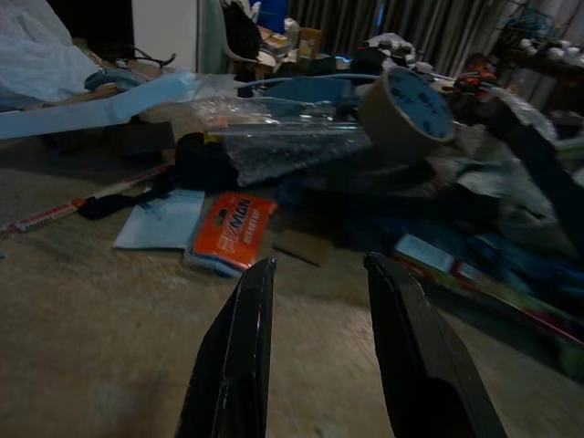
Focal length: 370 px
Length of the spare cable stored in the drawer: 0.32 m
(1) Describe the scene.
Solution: A dimly lit, cluttered surface is seen between two dark gripper fingers. Packets, clear plastic, a roll of tape and dark cloth-like items are piled across it. More clutter and a dark curtain-like backdrop are visible behind.
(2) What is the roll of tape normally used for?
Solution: Sticking or sealing things
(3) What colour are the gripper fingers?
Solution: Black
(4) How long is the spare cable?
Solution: The spare cable is 0.32 m long.
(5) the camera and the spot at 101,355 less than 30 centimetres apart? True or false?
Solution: True
